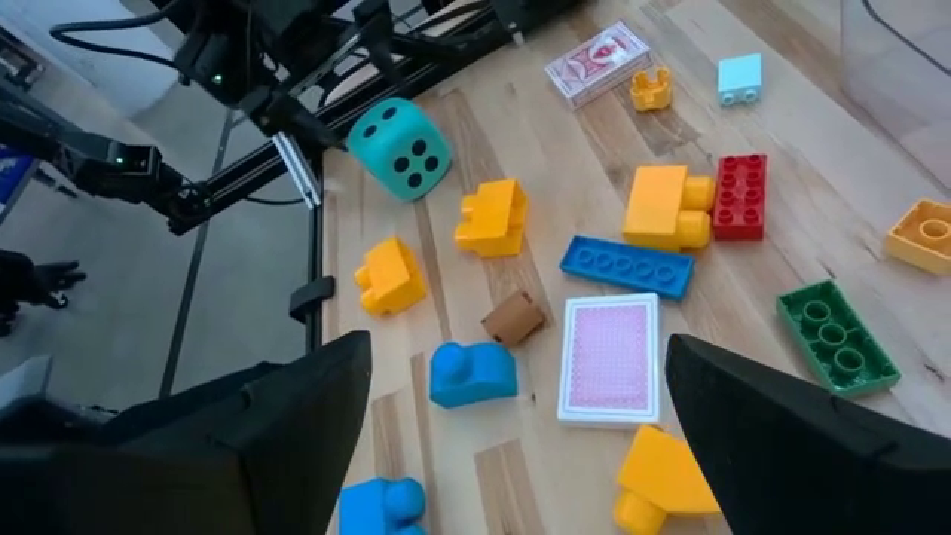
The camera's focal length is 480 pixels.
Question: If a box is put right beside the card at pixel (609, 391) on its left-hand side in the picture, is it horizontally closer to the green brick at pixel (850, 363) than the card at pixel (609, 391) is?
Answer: No.

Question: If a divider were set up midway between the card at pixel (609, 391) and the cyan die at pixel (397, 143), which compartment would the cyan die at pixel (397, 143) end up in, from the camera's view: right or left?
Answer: Left.

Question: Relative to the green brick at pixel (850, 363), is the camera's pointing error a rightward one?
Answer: No.

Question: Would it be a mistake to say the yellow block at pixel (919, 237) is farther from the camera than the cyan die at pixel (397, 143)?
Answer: Yes.

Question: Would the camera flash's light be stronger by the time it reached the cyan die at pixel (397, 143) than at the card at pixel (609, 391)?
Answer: No.

